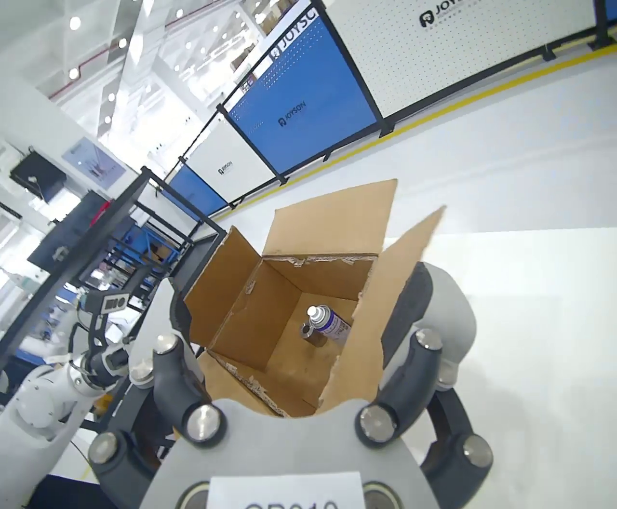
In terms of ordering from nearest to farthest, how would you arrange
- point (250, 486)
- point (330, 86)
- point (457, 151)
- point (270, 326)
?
point (250, 486) → point (270, 326) → point (457, 151) → point (330, 86)

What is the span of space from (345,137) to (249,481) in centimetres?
272.9

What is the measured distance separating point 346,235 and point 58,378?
47.5 cm

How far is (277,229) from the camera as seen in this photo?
20.51 inches

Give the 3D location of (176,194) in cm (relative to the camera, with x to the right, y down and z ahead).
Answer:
(-45.7, -25.3, 86.9)

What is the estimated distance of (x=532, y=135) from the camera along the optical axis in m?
1.088

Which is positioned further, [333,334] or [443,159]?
[443,159]

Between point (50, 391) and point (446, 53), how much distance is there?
2484mm

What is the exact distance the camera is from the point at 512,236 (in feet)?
1.146

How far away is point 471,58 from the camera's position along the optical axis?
1.441 m

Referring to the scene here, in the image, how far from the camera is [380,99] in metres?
1.927

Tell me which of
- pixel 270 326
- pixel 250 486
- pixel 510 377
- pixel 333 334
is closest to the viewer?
pixel 250 486

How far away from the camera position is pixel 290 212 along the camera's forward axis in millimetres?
505

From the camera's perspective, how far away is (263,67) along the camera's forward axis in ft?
6.704

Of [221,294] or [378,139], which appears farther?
[378,139]

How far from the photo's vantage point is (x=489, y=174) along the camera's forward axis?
1.146m

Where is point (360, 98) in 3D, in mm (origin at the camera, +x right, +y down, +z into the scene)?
(565, -1461, 1978)

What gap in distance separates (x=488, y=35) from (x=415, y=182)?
1.106m

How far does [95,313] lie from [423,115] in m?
2.443

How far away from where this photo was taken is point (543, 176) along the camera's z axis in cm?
94.8

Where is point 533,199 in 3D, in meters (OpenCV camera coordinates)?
(1.030, -0.274, 0.928)

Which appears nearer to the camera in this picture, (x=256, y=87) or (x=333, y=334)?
(x=333, y=334)

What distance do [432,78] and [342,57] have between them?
0.725 meters
